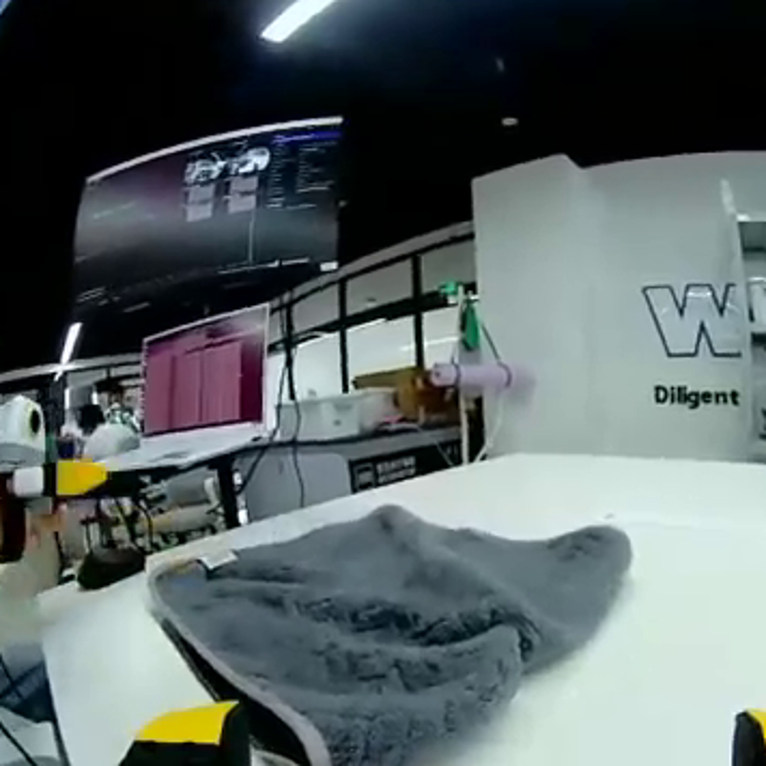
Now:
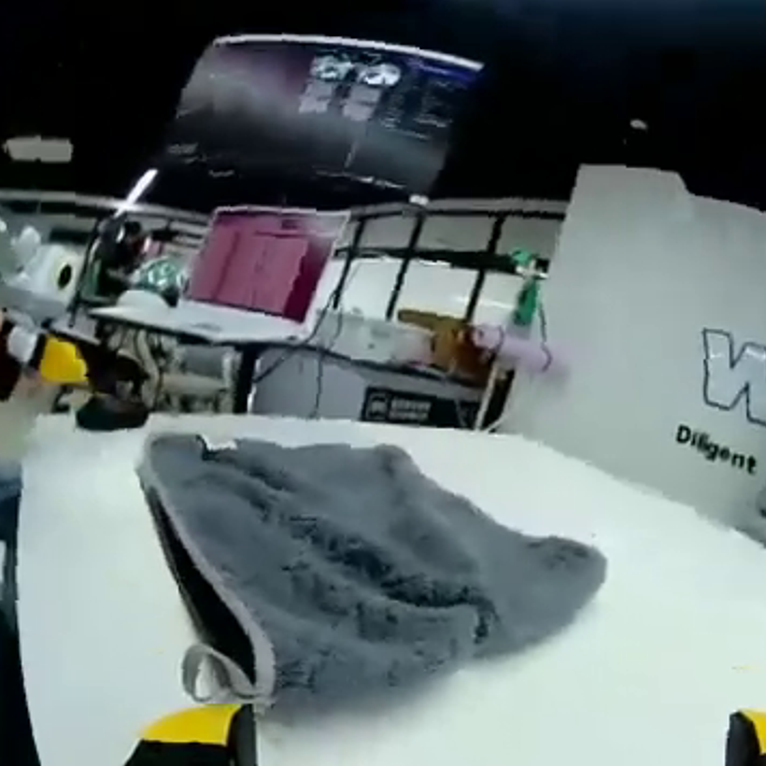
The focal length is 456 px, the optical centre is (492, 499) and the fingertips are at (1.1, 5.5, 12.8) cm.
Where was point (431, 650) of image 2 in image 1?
[481, 681]
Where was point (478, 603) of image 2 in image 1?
[512, 620]
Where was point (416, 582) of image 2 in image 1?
[445, 622]
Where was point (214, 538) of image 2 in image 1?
[239, 650]
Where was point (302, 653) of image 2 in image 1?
[349, 725]
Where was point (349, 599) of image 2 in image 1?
[385, 661]
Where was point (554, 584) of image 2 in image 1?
[579, 575]
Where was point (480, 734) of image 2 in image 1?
[553, 749]
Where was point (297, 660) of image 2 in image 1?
[347, 734]
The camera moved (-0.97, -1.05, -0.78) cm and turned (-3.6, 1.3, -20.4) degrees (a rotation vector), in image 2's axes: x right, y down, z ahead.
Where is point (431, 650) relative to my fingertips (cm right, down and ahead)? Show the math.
Match in image 1: (481, 681)
Lens distortion: small
Without the rotation = (481, 681) rotated by (3.6, -1.3, 20.4) degrees = (415, 633)
Disparity in y = 633 - 650 = -17 px
Pixels from centre = 633 - 499 = 134 px
Depth = (focal length * move down - pixels from centre * move ahead) / disparity = (456 * (-1.05) - 134 * (-0.78)) / (-17) = (-478.8 - (-104.52)) / (-17) = -374.28 / (-17) = 22.0 cm
Right of the camera ≈ -3.1 cm
Down from the camera ≈ 7.7 cm
Offset = (right, down, depth) - fingertips = (-3.1, 7.7, 22.0) - (1.1, 5.5, 12.8) = (-4.2, 2.2, 9.2) cm
If I closed now, would that point be between the fingertips? no
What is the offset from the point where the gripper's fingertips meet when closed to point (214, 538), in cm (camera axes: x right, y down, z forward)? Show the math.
Match in image 1: (239, 650)
Lens distortion: too large to triangulate
Depth ≈ 27.0 cm
Right of the camera ≈ -19.1 cm
Down from the camera ≈ 2.7 cm
Offset = (right, down, depth) - fingertips = (-19.1, 2.7, 27.0) - (1.1, 5.5, 12.8) = (-20.2, -2.8, 14.2) cm
If I closed now, would that point be between the fingertips? no
